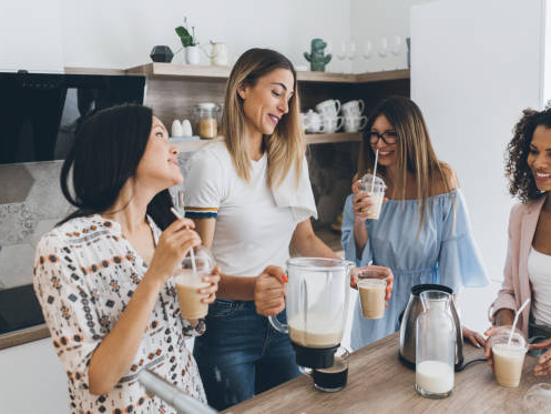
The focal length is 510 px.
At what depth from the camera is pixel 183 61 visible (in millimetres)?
3003

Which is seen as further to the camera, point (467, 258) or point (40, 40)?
point (40, 40)

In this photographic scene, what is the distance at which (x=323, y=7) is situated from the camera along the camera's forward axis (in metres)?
3.72

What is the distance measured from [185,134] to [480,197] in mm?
1590

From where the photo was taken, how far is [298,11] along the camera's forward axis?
140 inches

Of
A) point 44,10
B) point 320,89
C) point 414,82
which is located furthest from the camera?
point 320,89

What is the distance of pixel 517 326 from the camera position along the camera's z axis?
5.49 ft

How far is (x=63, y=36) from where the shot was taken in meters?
2.60

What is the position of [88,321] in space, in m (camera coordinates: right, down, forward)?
(-0.39, 0.24, 1.09)

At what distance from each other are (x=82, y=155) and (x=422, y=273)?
134 centimetres

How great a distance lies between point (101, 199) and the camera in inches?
48.0

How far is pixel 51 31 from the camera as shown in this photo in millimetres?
2361

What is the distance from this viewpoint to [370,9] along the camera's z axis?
12.3ft

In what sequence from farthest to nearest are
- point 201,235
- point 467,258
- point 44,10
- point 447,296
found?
point 44,10
point 467,258
point 201,235
point 447,296

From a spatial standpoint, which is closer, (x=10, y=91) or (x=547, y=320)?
(x=547, y=320)

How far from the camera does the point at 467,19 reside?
2.60 metres

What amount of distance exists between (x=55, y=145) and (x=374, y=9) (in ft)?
8.16

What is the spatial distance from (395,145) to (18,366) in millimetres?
1720

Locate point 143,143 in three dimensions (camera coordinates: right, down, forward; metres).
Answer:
(-0.31, -0.15, 1.22)

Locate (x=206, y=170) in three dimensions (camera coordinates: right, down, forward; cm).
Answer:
(-21, -11, 156)

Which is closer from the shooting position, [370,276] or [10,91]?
[370,276]

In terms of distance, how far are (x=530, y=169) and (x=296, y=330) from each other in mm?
1193

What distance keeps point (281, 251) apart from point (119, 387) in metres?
0.71
